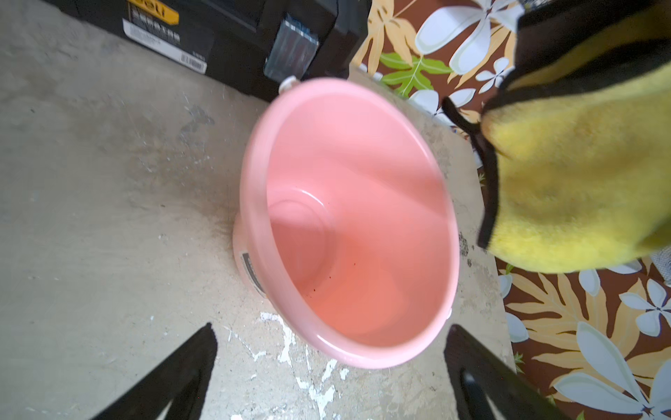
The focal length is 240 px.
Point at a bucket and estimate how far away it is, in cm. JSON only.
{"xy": [346, 235], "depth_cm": 32.9}
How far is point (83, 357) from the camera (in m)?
0.204
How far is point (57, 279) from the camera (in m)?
0.208
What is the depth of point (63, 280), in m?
0.210
